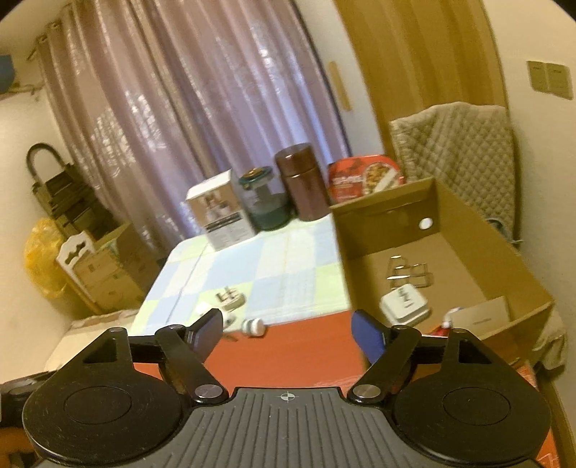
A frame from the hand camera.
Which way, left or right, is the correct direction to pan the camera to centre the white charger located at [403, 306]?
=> right
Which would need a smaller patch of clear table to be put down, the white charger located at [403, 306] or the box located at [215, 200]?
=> the white charger
